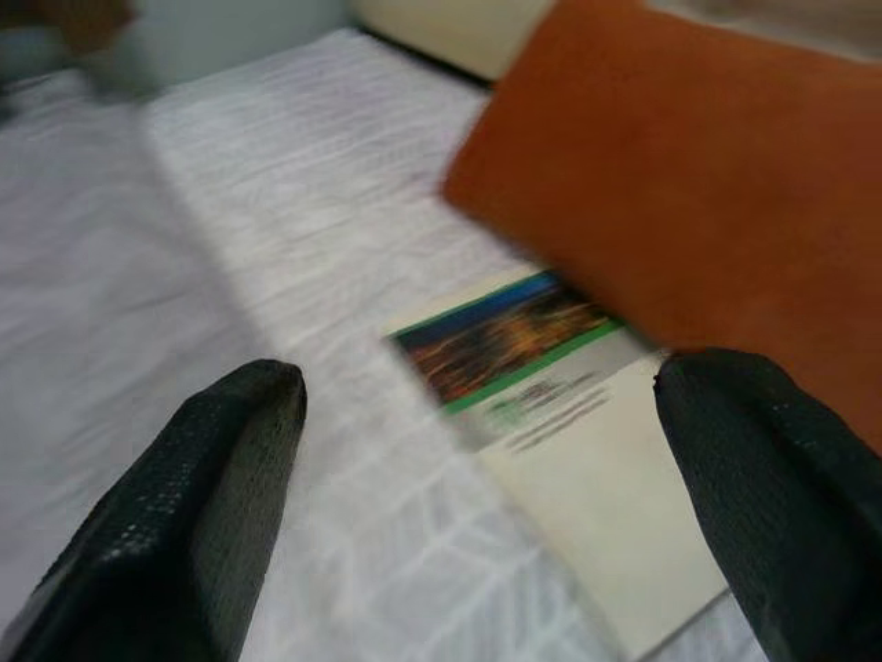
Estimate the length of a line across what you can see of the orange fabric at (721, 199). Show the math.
Real span ≈ 22.5 cm
Endpoints: (653, 336), (797, 49)
Span in the image = √((797 - 653)² + (336 - 49)²) = 321 px
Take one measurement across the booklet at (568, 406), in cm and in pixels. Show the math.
Real span ≈ 28.4 cm
Endpoints: (481, 287), (710, 601)
Span in the image = √((710 - 481)² + (601 - 287)²) = 389 px
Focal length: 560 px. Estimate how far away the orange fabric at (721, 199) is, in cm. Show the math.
Distance = focal length × real span / span in the image = 560 × 22.5 / 321 = 39.3 cm
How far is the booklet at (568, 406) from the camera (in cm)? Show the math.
Distance = focal length × real span / span in the image = 560 × 28.4 / 389 = 40.9 cm
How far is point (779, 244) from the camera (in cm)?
34.3
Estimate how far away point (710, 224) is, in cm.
37.2
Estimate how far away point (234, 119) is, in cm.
76.9
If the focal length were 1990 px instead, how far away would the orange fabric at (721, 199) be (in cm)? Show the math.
Distance = focal length × real span / span in the image = 1990 × 22.5 / 321 = 139.5 cm
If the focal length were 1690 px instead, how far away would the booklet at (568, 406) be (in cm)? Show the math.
Distance = focal length × real span / span in the image = 1690 × 28.4 / 389 = 123.4 cm
